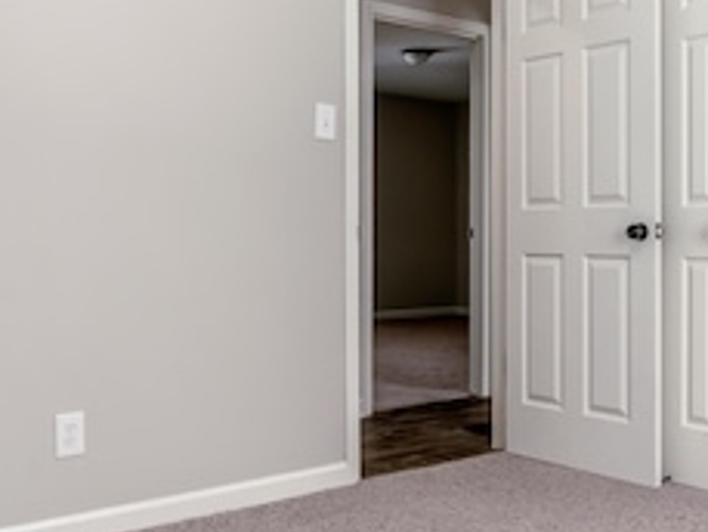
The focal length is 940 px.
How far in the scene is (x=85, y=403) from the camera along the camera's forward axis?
9.74 feet

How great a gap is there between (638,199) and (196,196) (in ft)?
5.17

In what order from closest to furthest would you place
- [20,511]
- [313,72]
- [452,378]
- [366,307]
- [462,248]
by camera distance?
[20,511] → [313,72] → [366,307] → [452,378] → [462,248]

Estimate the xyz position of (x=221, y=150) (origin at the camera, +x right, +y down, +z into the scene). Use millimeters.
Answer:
(-427, -387, 3217)

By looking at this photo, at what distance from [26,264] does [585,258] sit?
2000 millimetres

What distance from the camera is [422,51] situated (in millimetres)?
7860

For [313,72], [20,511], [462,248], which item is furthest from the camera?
[462,248]

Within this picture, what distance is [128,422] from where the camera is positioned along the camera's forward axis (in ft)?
9.99

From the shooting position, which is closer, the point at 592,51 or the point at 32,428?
the point at 32,428

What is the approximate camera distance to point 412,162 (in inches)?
436

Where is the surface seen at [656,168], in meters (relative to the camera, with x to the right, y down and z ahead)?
(1.11, -0.36, 3.30)

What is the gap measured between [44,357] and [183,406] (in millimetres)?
471

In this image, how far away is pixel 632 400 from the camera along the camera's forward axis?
3.39m

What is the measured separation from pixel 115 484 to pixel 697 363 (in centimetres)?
201

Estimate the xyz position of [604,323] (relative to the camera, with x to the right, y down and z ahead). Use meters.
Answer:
(0.97, 0.22, 3.52)

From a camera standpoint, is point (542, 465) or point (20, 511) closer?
point (20, 511)

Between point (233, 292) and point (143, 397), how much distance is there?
17.7 inches

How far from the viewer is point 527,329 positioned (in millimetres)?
3885

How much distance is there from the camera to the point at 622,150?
11.2ft

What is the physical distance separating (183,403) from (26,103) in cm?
104

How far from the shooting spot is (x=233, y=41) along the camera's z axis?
3.24 metres

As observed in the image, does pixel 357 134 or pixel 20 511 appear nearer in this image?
pixel 20 511

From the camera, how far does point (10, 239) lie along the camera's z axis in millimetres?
2838
